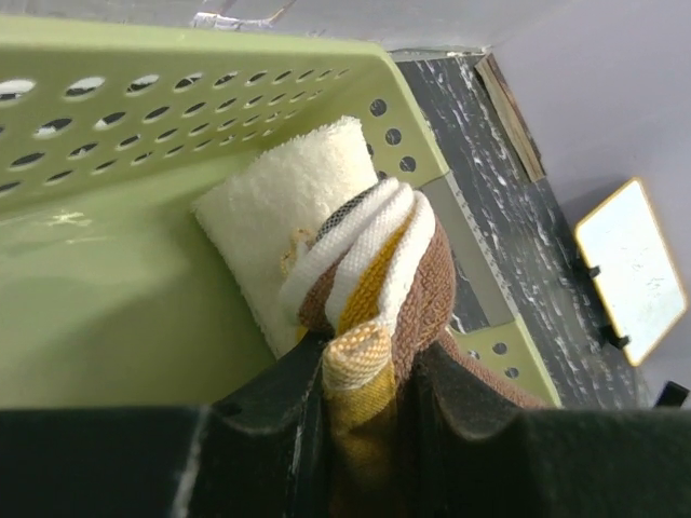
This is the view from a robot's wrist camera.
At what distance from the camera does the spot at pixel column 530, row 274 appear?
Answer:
22.3 inches
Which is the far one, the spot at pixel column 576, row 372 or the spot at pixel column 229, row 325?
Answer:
the spot at pixel column 576, row 372
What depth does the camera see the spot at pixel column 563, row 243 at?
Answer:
31.5 inches
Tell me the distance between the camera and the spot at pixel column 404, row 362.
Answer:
3.9 inches
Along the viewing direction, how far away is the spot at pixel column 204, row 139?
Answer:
7.3 inches
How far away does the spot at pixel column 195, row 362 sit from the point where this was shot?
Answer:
7.0 inches
